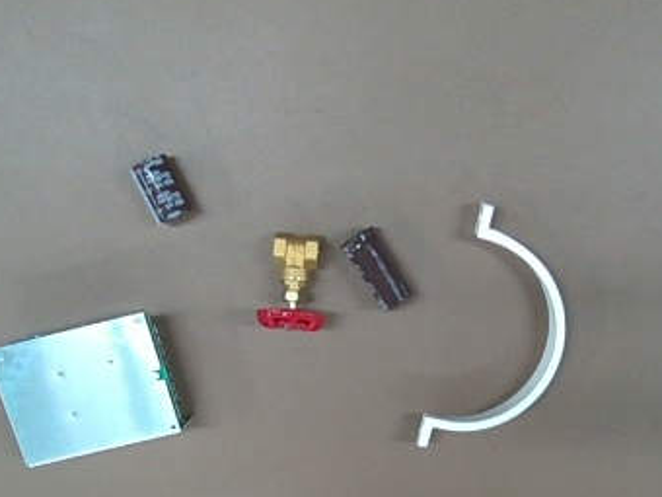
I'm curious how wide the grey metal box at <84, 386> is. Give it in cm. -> 9.8 cm
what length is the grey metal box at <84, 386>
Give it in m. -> 0.138 m
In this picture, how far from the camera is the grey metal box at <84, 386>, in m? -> 0.581 m
